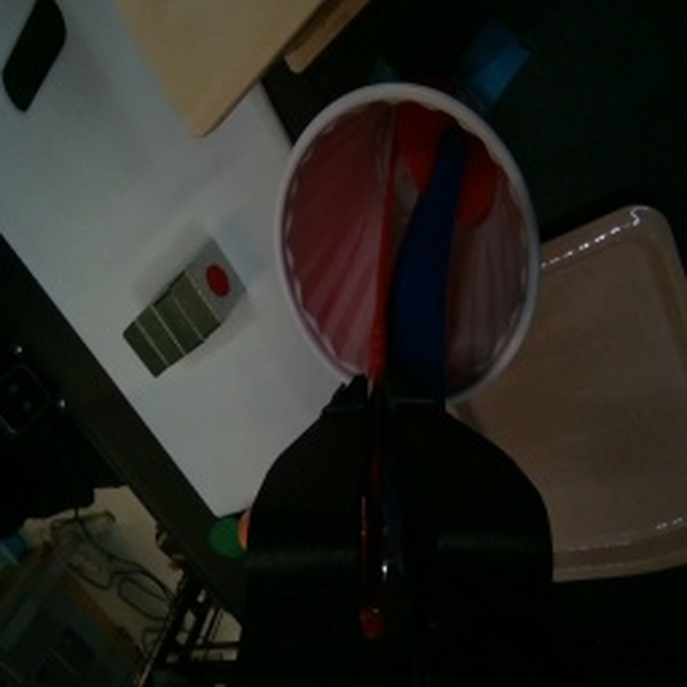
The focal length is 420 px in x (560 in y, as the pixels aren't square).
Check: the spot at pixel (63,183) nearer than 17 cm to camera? no
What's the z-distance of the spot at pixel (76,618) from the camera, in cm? 216.2 cm
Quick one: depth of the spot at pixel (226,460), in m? 0.426 m
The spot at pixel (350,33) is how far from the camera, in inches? 9.1 in
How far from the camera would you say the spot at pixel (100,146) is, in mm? 307 mm
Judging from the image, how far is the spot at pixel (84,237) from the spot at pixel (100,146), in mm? 73 mm
